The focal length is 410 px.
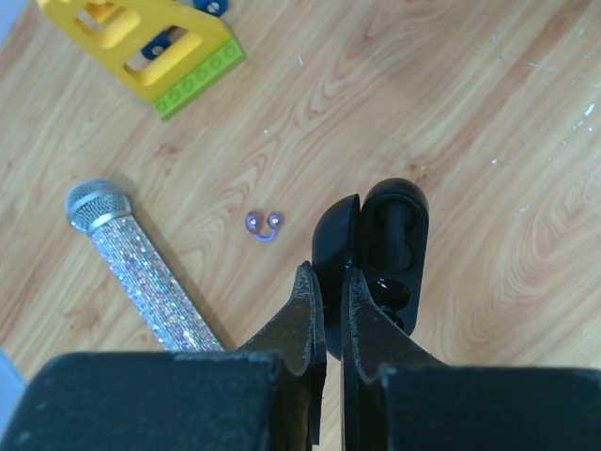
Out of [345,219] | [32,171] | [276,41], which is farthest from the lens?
[32,171]

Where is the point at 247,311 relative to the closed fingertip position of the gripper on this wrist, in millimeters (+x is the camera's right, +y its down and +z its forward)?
(-57, 55, 204)

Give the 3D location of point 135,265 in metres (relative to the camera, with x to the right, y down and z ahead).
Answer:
(-0.136, 0.033, 0.350)

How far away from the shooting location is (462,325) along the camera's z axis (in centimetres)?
28.8

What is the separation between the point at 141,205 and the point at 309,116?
0.18 meters

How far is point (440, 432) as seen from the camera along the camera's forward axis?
0.03m

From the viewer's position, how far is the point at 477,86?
286mm

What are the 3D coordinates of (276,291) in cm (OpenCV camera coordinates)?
(-1.9, 5.5, 34.3)

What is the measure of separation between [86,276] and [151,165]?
130 millimetres

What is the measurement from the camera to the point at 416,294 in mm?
145

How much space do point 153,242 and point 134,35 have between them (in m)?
0.18

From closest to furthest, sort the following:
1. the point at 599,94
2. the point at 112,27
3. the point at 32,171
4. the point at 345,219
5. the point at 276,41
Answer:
the point at 345,219 < the point at 599,94 < the point at 112,27 < the point at 276,41 < the point at 32,171

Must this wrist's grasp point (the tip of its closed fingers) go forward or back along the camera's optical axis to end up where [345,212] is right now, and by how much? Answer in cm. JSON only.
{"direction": "back", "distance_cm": 2.1}

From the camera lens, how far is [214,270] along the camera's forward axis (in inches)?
14.34

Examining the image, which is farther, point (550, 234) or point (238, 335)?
point (238, 335)

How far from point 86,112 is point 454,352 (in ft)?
1.32

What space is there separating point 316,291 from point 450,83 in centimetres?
24.2

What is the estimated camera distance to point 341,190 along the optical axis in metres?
0.32

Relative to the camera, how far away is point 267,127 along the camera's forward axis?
13.67 inches

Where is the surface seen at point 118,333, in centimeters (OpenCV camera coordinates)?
(-17.2, 10.3, 40.2)

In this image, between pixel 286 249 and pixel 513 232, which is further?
pixel 286 249

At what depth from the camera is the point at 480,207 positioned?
11.20 inches

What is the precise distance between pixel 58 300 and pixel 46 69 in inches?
9.23

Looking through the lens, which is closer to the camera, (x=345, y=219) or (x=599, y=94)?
(x=345, y=219)

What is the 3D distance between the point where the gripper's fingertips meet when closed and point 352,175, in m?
0.18

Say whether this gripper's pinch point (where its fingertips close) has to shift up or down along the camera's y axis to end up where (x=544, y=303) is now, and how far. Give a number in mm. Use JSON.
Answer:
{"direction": "down", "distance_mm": 36}

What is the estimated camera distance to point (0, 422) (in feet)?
1.51
